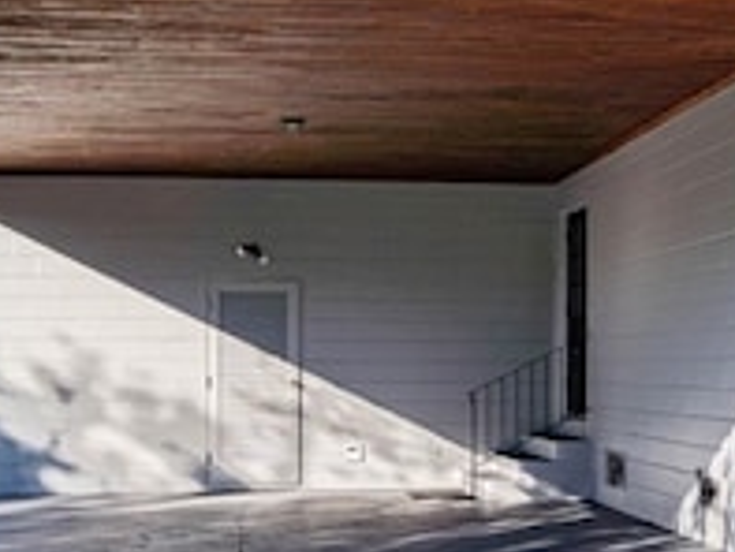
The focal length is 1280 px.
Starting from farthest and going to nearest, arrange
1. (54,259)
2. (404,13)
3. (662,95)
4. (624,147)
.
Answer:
(54,259) > (624,147) > (662,95) > (404,13)

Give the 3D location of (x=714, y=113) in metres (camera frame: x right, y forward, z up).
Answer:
(2.10, 7.77, 0.99)

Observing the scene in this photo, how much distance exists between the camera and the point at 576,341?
37.9 feet

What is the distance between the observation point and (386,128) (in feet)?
30.4

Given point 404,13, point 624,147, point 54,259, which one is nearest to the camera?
point 404,13

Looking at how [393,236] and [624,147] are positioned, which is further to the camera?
[393,236]

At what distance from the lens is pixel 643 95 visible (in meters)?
7.95

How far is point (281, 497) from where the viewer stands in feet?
36.6

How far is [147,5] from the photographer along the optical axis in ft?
18.7

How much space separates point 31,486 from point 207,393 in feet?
5.89

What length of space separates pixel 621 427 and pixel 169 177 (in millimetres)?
4674

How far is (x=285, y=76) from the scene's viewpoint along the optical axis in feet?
24.1

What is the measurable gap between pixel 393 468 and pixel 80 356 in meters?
3.07

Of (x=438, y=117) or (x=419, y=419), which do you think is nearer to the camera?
(x=438, y=117)

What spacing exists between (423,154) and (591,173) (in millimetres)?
1447

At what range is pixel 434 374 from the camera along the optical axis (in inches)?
474

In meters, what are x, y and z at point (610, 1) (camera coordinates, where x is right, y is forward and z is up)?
(1.07, 5.66, 1.21)

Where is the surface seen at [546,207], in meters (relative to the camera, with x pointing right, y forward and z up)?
(1.69, 12.12, 0.66)

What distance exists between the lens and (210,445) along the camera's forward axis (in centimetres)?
1183

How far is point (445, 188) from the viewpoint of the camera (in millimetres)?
12045

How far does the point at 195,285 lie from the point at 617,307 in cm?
402

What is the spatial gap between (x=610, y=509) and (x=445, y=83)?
3.95m
